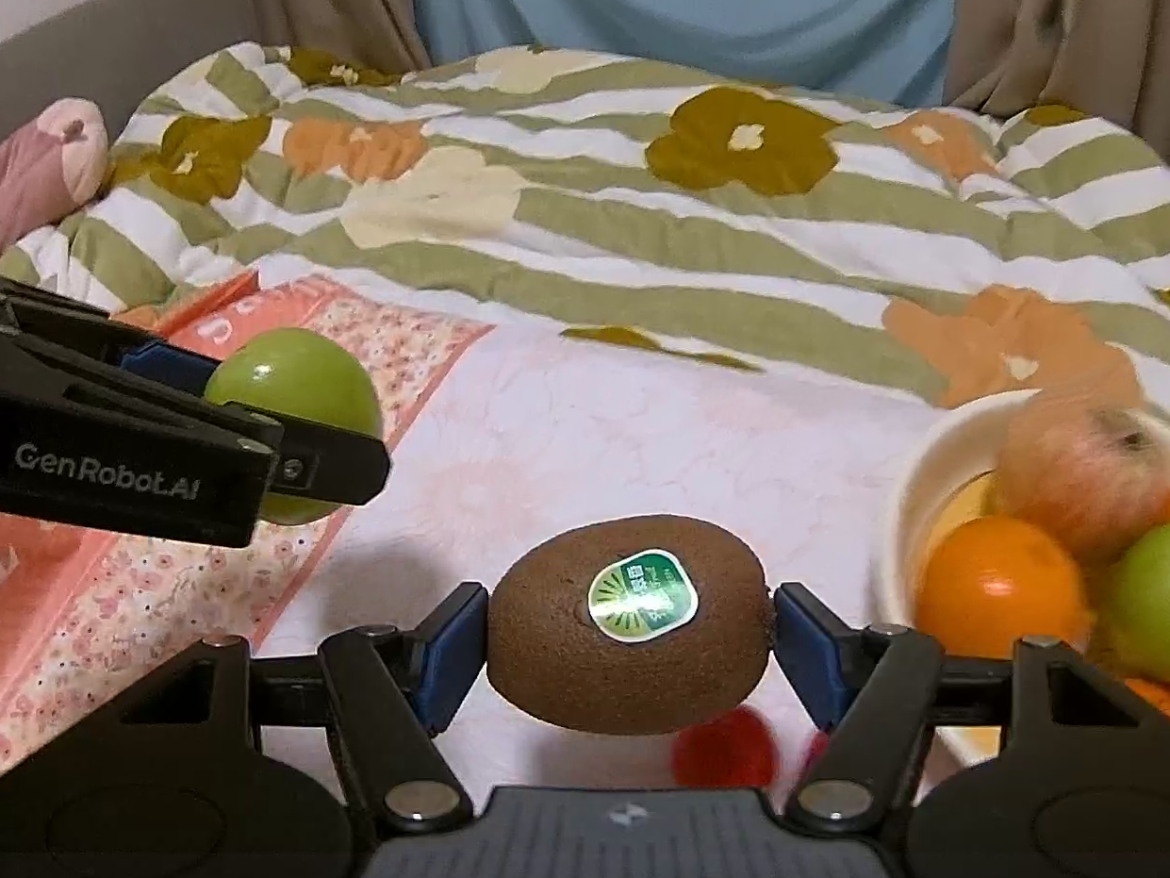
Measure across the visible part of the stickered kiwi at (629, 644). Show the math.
True span ≈ 4.2 cm
Opposite edges: (629, 519), (629, 735)
Apparent span = 735 − 519 = 216 px
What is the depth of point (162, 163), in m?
0.867
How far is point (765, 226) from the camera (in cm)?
74.9
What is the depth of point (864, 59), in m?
1.217
